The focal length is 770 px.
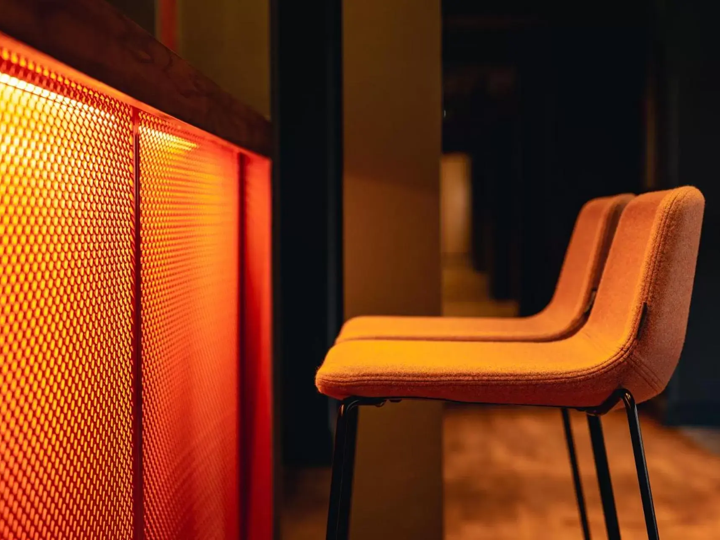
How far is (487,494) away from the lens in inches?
95.8

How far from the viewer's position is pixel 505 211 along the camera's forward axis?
376 inches

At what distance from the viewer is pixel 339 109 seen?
130 inches

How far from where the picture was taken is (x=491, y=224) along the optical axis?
11002 millimetres

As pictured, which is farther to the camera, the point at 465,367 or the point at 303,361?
the point at 303,361

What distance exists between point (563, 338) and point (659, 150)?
2.38 meters

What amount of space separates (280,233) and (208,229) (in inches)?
67.3

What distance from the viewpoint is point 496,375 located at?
39.4 inches

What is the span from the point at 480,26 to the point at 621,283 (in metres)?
4.14

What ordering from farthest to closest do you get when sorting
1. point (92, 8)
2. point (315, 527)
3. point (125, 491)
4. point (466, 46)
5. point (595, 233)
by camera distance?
point (466, 46) → point (315, 527) → point (595, 233) → point (125, 491) → point (92, 8)

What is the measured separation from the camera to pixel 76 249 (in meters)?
0.79

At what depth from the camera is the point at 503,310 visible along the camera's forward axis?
844cm

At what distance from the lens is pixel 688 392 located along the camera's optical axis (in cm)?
337

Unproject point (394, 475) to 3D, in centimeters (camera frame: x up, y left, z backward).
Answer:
(-52, -9, -194)

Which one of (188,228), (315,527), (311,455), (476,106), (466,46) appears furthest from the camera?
(476,106)

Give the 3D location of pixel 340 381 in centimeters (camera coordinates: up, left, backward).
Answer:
(-15, 3, -101)

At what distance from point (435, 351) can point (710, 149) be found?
106 inches

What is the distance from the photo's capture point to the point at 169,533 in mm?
1079

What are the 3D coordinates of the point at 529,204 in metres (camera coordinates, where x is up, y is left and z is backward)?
(0.43, -1.12, -5.08)

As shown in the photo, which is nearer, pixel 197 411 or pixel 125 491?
pixel 125 491

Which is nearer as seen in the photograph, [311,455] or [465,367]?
[465,367]

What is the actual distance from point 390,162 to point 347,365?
105 cm

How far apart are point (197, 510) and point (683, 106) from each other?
297 cm
